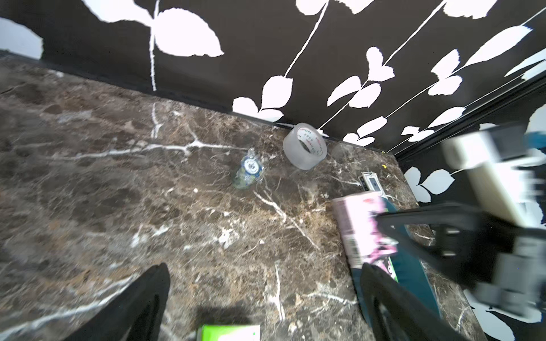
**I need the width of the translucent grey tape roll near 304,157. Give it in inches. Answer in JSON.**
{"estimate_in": 3.7}

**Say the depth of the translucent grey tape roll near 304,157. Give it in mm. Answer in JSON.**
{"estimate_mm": 431}

